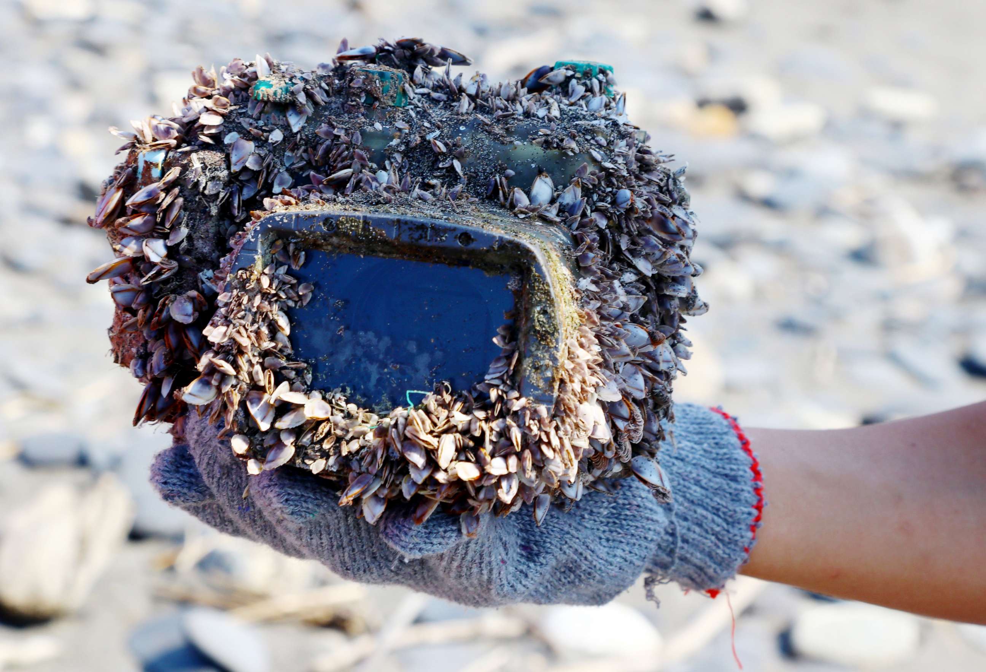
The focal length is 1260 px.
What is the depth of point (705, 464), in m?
0.42
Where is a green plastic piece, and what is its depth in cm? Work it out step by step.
Location: (587, 70)
Opposite edges: (555, 61), (612, 88)
Apparent span = √((612 - 555)² + (88 - 61)²) = 63 px
Actual span ≈ 2.0 cm
Depth = focal length · actual span / apparent span = 1260 · 2.0 / 63 = 40.0 cm
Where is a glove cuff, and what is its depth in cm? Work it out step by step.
Location: (709, 501)
Opposite edges: (703, 589), (713, 410)
Apparent span = √((713 - 703)² + (589 - 410)²) = 179 px
Actual span ≈ 5.9 cm
Depth = focal length · actual span / apparent span = 1260 · 5.9 / 179 = 41.5 cm
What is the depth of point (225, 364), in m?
0.35
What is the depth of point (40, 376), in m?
0.77
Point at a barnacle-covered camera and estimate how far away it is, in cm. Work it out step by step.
Location: (404, 275)
Opposite edges: (94, 216), (680, 329)
Apparent span = √((680 - 94)² + (329 - 216)²) = 597 px
Actual span ≈ 16.9 cm
Depth = focal length · actual span / apparent span = 1260 · 16.9 / 597 = 35.7 cm
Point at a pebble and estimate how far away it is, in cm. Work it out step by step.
Location: (856, 634)
Opposite edges: (791, 632), (920, 639)
Apparent span = √((920 - 791)² + (639 - 632)²) = 129 px
Actual span ≈ 6.8 cm
Depth = focal length · actual span / apparent span = 1260 · 6.8 / 129 = 66.4 cm
